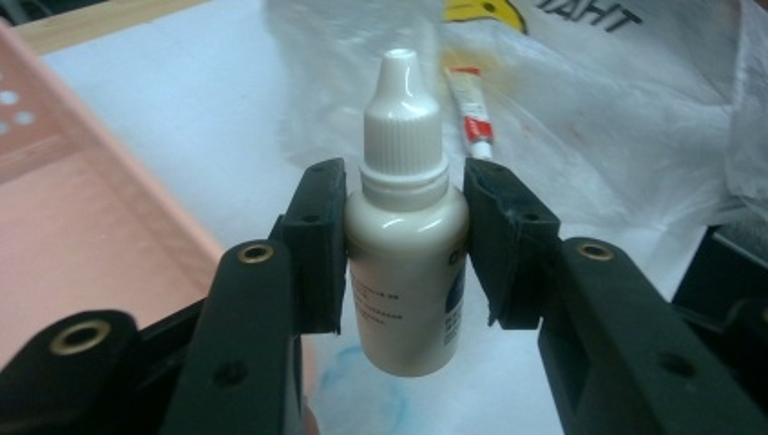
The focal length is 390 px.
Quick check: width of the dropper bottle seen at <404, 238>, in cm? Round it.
3 cm
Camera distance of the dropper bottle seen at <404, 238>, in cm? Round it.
9 cm
